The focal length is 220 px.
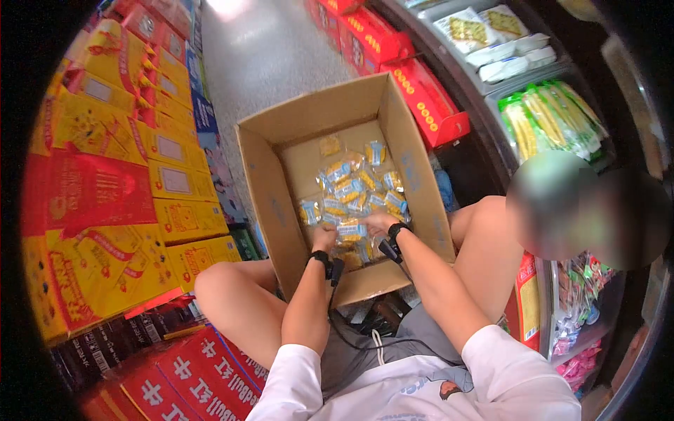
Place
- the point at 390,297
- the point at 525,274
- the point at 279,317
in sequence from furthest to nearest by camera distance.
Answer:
the point at 390,297 > the point at 525,274 > the point at 279,317

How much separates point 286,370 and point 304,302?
0.436 feet

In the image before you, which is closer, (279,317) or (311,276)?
(279,317)

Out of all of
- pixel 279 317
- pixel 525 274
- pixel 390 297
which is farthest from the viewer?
pixel 390 297

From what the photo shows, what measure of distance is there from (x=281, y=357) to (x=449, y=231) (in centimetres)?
44.2

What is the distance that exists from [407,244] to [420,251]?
0.143 ft

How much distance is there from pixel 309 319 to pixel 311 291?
60 mm

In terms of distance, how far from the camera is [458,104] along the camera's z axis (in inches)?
19.27

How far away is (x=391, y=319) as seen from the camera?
0.521 metres

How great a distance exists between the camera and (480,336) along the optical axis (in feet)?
0.687

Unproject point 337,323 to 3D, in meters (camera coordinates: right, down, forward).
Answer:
(-0.030, 0.239, 0.451)

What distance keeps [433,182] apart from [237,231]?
2.209 feet

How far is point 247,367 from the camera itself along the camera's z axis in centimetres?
37.7

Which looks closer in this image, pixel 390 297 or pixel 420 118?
pixel 420 118

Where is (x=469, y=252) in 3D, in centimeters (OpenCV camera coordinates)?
(19.8, 5.6, 31.4)

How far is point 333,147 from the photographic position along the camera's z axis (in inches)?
30.31

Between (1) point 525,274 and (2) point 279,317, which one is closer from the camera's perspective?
(2) point 279,317

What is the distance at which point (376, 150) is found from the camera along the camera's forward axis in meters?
0.766

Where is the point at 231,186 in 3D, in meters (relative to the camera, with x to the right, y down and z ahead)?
(-0.483, -0.131, 0.776)

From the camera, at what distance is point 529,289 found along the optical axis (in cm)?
37.3

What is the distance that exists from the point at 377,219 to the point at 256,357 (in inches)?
17.19

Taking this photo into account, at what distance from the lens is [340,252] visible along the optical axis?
75.4cm

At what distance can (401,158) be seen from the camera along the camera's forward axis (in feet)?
2.082
